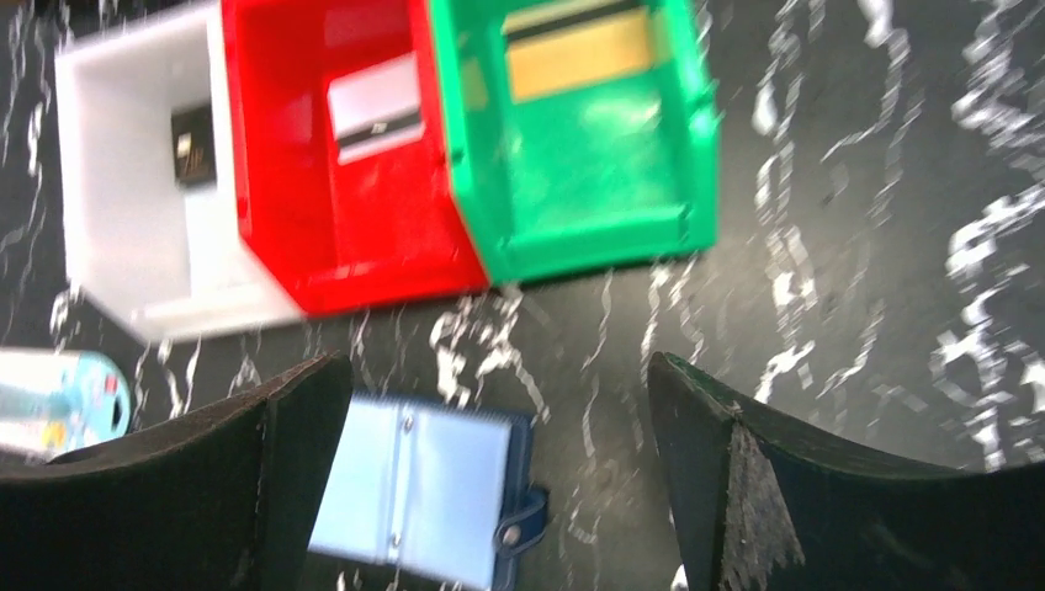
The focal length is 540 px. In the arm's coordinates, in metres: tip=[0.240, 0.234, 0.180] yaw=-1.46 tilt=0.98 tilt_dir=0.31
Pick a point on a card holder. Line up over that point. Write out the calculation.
Card holder: at (433, 507)
Where the gripper would land: (587, 352)
Gap right in the image: about -0.094 m
Gap up in the image: about -0.092 m
Image right, in the arm's axes = (cos(yaw), sin(yaw)) = (cos(-1.46), sin(-1.46)) = (0.111, -0.994)
Image up, in the arm's axes = (-sin(yaw), cos(yaw)) = (0.994, 0.111)
Move = gap right * image right + gap up * image up = -0.094 * (0.111, -0.994) + (-0.092) * (0.994, 0.111) = (-0.102, 0.083) m
New position = tip + move = (0.240, 0.234) + (-0.102, 0.083) = (0.138, 0.317) m
Distance to move = sqrt((-0.102)^2 + 0.083^2) = 0.132 m
Already lined up (within 0.02 m)? 0.132 >= 0.02, so no
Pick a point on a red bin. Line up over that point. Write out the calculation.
Red bin: at (354, 233)
Where the gripper would land: (587, 352)
Gap right in the image: about -0.151 m
Gap up in the image: about 0.078 m
Image right, in the arm's axes = (cos(yaw), sin(yaw)) = (cos(-1.46), sin(-1.46)) = (0.111, -0.994)
Image up, in the arm's axes = (-sin(yaw), cos(yaw)) = (0.994, 0.111)
Move = gap right * image right + gap up * image up = -0.151 * (0.111, -0.994) + 0.078 * (0.994, 0.111) = (0.061, 0.159) m
New position = tip + move = (0.240, 0.234) + (0.061, 0.159) = (0.301, 0.393) m
Distance to move = sqrt(0.061^2 + 0.159^2) = 0.170 m
Already lined up (within 0.02 m)? 0.170 >= 0.02, so no
